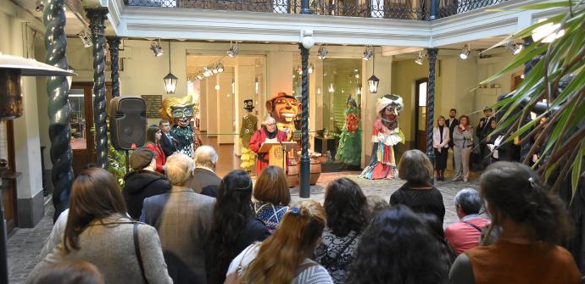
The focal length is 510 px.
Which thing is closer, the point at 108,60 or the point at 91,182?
the point at 91,182

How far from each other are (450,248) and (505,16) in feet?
21.0

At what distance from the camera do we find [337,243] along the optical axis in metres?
2.42

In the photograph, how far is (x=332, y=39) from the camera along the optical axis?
9.43 metres

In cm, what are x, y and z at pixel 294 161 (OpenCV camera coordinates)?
(4, 38, 996)

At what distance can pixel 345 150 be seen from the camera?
1239 centimetres

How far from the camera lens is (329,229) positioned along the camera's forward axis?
8.12 ft

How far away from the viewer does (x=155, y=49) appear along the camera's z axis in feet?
30.8

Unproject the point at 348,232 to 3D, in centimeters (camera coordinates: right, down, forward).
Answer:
(26, 43, 245)

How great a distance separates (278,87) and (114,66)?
4.42m

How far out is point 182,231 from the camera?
300cm

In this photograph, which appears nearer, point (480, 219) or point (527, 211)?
point (527, 211)

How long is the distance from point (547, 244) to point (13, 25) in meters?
6.72

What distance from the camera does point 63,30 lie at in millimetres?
3107

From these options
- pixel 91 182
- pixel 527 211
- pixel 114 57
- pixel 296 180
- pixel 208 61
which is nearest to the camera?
pixel 527 211

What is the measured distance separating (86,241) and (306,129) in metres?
7.22

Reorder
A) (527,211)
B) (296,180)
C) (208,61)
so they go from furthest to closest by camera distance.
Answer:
(208,61) > (296,180) > (527,211)

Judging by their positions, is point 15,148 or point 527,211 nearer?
point 527,211

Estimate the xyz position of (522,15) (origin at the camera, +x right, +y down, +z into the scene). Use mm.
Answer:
(3441, -1889, 7687)

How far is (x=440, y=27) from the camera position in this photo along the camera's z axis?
9.68 meters

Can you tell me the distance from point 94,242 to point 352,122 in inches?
399

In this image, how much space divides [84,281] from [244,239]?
1426 millimetres

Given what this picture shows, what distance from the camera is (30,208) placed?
6862 millimetres
